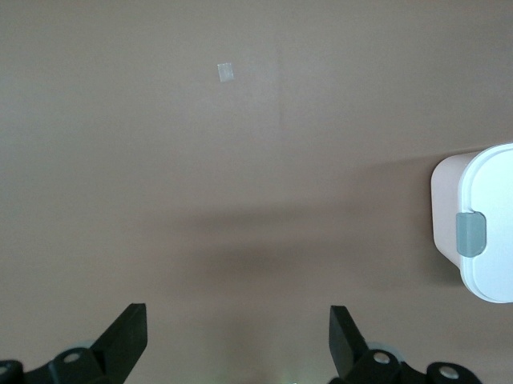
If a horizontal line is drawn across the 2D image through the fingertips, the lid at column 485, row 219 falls above it.
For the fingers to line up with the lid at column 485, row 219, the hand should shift 33 cm to the right.
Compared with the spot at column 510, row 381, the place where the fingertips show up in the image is higher.
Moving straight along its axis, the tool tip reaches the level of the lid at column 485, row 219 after 27 cm.
